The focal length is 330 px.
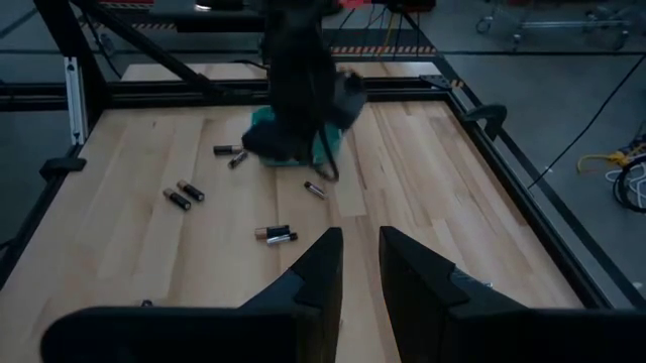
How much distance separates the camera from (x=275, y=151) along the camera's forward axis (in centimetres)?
36.4

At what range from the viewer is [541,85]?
261.6 centimetres

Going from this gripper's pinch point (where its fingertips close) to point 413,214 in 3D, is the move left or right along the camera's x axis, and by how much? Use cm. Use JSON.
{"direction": "right", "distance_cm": 12.5}

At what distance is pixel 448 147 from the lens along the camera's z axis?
630mm

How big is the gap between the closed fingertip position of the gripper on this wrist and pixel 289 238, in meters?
0.358

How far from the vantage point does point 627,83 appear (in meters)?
2.747

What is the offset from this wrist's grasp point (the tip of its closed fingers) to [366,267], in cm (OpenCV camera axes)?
(4.4, 9.4, 33.1)

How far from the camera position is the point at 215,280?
0.413 meters

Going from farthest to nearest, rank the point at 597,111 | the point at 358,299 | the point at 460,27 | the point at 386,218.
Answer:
1. the point at 460,27
2. the point at 597,111
3. the point at 386,218
4. the point at 358,299

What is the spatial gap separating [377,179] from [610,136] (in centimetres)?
247.7

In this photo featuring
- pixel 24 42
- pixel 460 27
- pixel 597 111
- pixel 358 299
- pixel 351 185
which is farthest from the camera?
pixel 460 27

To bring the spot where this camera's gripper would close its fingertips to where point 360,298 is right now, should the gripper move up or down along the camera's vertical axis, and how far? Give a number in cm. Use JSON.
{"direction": "down", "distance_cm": 12.5}

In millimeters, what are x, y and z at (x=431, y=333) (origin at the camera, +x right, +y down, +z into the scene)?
(22, 31, 67)

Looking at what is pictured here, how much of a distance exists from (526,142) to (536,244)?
1.885 m

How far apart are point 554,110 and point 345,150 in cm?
244.0

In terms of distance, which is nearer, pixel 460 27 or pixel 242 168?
pixel 242 168

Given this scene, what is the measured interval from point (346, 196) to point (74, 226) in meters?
0.394

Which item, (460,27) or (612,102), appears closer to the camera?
(612,102)

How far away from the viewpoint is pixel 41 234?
443 mm

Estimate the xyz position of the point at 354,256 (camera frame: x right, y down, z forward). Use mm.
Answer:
(40, 99, 450)

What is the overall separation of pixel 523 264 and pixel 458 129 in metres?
0.310

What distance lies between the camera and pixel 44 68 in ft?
7.690

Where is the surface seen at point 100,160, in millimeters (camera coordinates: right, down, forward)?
(-379, -39, 548)

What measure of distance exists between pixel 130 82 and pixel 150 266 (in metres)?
0.451

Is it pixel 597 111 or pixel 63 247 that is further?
pixel 597 111

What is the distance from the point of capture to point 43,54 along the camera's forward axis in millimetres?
2466

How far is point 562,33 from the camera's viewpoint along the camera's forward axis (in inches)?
131.05
